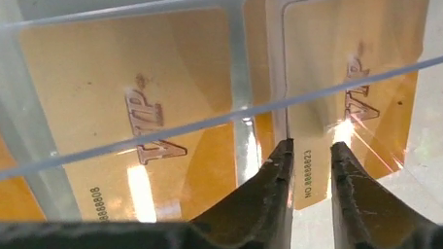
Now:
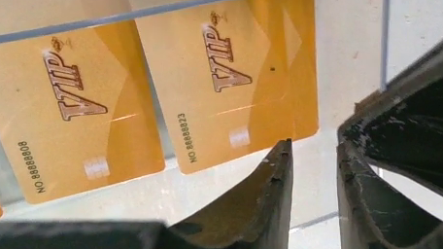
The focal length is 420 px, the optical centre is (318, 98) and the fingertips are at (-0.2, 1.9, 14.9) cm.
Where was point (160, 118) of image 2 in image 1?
[240, 157]
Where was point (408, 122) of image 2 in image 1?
out of view
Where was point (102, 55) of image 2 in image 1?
[189, 94]
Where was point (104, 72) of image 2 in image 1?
[189, 112]
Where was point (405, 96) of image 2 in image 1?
out of view
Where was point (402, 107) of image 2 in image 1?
out of view
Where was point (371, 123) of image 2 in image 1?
out of view
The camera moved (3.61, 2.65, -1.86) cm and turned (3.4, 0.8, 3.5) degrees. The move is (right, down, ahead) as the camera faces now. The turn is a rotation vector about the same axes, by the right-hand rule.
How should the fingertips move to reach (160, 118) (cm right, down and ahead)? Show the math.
In image 1: (240, 157)
Lens distortion: small
Without the rotation = (240, 157) rotated by (-3.4, -0.8, -3.5) degrees = (238, 188)
Shift in x = 238 - 160 = 78 px
Pixels from centre = 238 - 318 = -80 px
Depth = (focal length * move right - pixels from centre * move ahead) / shift = (420 * 3.61 - (-80) * (-1.86)) / 78 = (1516.2 - 148.8) / 78 = 1367.4 / 78 = 17.5 cm
Right of the camera = (x - centre x) * depth / focal length = (160 - 318) * 17.5 / 420 = -6.6 cm
Down from the camera = (y - centre y) * depth / focal length = (118 - 98) * 17.5 / 420 = 0.8 cm
From the fingertips = (right, down, depth) - fingertips = (-6.6, 0.8, 17.5) - (-0.2, 1.9, 14.9) = (-6.4, -1.1, 2.6) cm
Between the fingers? no
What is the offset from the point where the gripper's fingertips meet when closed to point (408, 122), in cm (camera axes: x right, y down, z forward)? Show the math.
In image 1: out of view, so can't triangulate
Depth ~ 13.9 cm
Right of the camera = (x - centre x) * depth / focal length = (408 - 318) * 13.9 / 420 = 3.0 cm
Down from the camera = (y - centre y) * depth / focal length = (122 - 98) * 13.9 / 420 = 0.8 cm
From the fingertips = (right, down, depth) - fingertips = (3.0, 0.8, 13.9) - (-0.2, 1.9, 14.9) = (3.2, -1.1, -1.0) cm
Between the fingers? maybe
